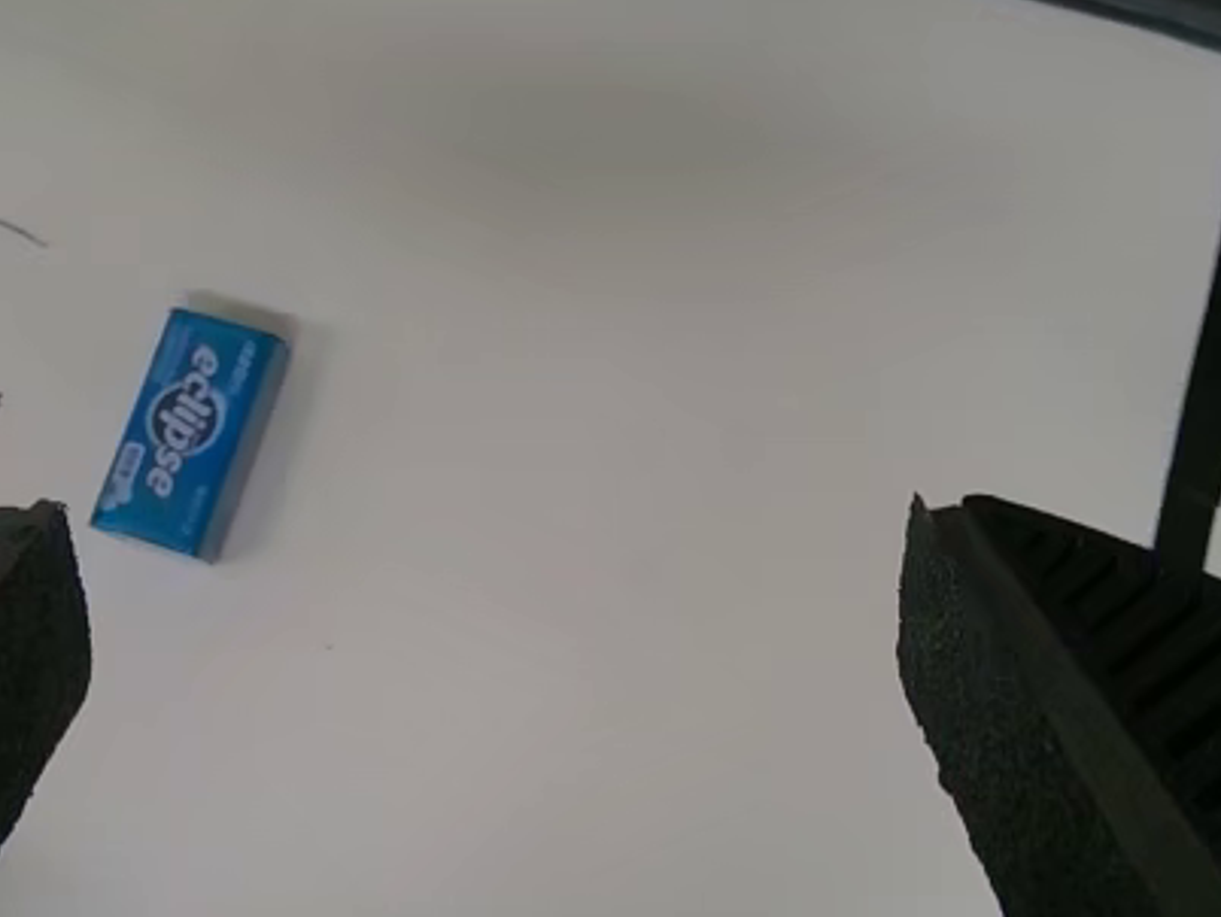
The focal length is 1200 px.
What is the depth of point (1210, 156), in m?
0.424
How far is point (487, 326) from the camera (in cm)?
41.4
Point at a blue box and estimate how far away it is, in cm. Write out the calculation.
Position in the image: (208, 390)
Endpoints: (152, 541), (234, 322)
Apparent size = √((234 − 152)² + (541 − 322)²) = 234 px
Physical size ≈ 7.6 cm
Depth = focal length × physical size ÷ apparent size = 1200 × 7.6 ÷ 234 = 39.0 cm
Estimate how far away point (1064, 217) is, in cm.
41.9
